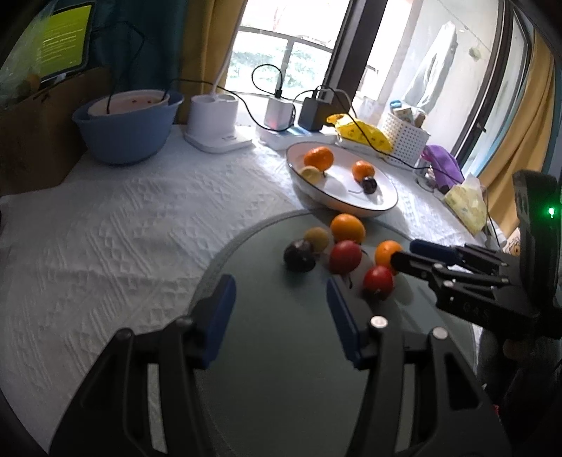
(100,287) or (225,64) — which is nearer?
(100,287)

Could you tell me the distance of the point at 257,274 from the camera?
17.2 cm

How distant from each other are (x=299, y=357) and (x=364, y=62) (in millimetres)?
595

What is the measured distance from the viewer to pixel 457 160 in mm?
765

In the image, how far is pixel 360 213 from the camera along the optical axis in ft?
0.79

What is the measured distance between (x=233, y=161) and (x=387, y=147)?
1.185ft

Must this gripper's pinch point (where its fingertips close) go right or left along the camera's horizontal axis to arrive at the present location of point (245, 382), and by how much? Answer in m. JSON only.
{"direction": "left", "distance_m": 0.021}

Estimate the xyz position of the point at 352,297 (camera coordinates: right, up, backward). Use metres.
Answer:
(0.034, -0.033, -0.093)

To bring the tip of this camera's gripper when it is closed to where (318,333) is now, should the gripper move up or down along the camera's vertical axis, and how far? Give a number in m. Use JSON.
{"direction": "down", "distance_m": 0.045}

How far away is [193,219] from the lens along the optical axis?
198 millimetres

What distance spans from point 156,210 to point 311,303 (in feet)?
0.56

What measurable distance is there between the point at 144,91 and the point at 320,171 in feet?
1.00

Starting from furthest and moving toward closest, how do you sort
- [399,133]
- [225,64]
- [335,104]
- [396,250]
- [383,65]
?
[383,65], [335,104], [399,133], [225,64], [396,250]

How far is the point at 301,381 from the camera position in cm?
11.6

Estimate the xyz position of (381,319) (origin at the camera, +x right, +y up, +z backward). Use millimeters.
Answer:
(41, -37, -74)

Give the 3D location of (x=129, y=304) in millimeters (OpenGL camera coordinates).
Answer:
(-110, -57, -122)

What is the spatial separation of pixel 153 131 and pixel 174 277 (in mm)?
183

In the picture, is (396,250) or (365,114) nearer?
(396,250)

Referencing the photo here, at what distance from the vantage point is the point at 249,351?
125mm

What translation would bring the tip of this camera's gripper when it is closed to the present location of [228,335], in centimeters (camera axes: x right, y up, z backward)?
(-3.4, -3.9, 0.0)

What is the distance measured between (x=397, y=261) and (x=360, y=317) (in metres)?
0.11

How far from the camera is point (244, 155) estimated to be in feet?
1.03

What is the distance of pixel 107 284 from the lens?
0.12 meters

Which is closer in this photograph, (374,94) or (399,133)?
(399,133)

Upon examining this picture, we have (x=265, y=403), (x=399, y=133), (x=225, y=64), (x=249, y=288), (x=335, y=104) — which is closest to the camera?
(x=265, y=403)

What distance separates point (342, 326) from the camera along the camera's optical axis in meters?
0.09

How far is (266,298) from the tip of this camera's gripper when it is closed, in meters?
0.04
